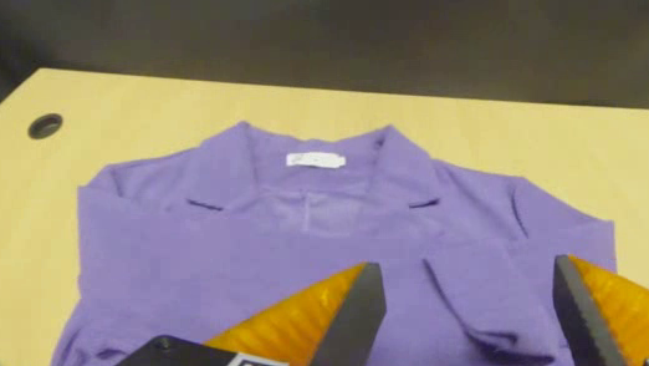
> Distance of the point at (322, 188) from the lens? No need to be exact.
Around 368 mm.
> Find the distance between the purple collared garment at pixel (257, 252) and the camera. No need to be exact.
Around 303 mm.
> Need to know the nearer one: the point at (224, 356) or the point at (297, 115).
The point at (224, 356).
